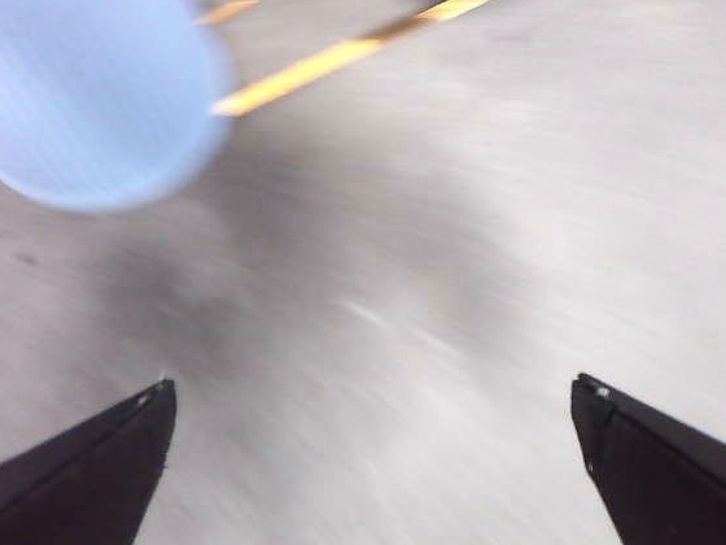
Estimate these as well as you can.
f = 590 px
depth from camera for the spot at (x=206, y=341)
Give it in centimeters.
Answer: About 23.3 cm
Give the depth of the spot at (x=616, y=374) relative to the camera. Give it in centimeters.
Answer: About 23.8 cm
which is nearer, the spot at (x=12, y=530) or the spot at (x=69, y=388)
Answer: The spot at (x=12, y=530)
